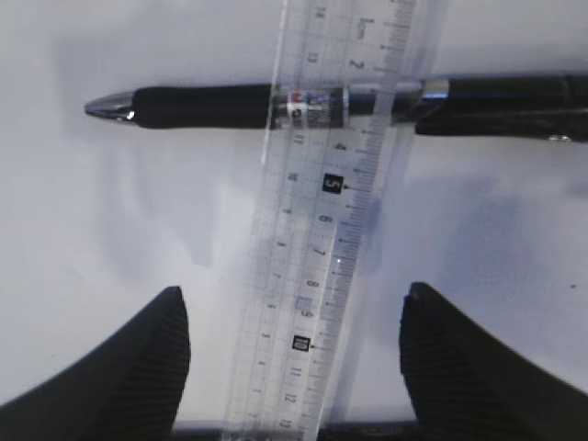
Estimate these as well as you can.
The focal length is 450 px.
What's the range from the camera to pixel (322,21)?
Roughly 11.5 cm.

Would you say pixel (103,81) sits under 20 cm away from the camera? (Y/N)
Y

depth check: pixel (564,50) beyond pixel (34,179)? (Y/N)
N

How far is pixel (524,341) from where the picture was taken?
About 13.3 cm.

how far is it pixel (35,186) to pixel (524,341)
About 15.7 cm, straight-line.

Pixel (34,179) and pixel (322,21): distance?
My estimate is 10.1 cm.

Could you tell me how far apart pixel (564,50) and pixel (102,75) really are?
Estimated: 12.0 cm.

Compute the depth of pixel (35,186) in camera coordinates.
Close to 14.4 cm.

